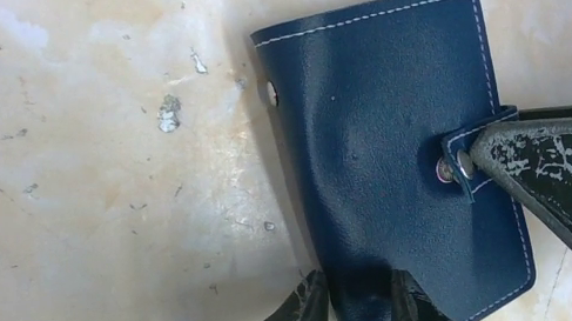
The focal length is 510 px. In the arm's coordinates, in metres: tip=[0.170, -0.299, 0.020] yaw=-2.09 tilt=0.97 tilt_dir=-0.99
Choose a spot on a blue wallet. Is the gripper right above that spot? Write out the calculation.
Blue wallet: at (376, 66)
Going straight down, the gripper lands at: (357, 282)
Gap right in the picture ≈ 0.002 m
Gap up in the picture ≈ 0.061 m
Picture right, in the arm's axes = (cos(yaw), sin(yaw)) = (cos(-2.09), sin(-2.09)) = (-0.496, -0.868)
Picture up, in the arm's axes = (-sin(yaw), cos(yaw)) = (0.868, -0.496)
Move = gap right × picture right + gap up × picture up = 0.002 × (-0.496, -0.868) + 0.061 × (0.868, -0.496) = (0.052, -0.032) m
Target = tip + move = (0.170, -0.299) + (0.052, -0.032) = (0.222, -0.331) m
Distance to move = √(0.052² + (-0.032)²) = 0.061 m
Lined up (within 0.02 m)? 0.061 ≥ 0.02, so no
